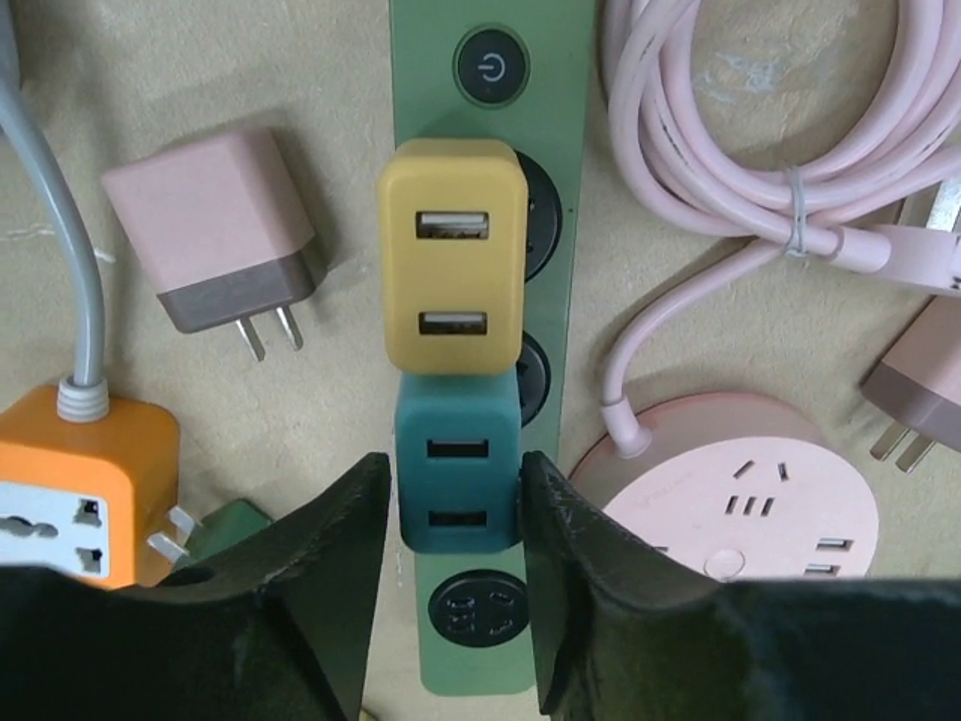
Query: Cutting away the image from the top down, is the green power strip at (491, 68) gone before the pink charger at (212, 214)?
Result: yes
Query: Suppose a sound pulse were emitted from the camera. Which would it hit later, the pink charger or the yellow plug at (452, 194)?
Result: the pink charger
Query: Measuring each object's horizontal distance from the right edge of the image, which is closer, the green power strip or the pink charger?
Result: the green power strip
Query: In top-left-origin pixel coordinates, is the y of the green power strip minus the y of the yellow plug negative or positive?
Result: negative
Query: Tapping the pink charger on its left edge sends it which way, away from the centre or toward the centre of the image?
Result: toward the centre
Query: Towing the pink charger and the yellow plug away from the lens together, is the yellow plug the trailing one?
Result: yes
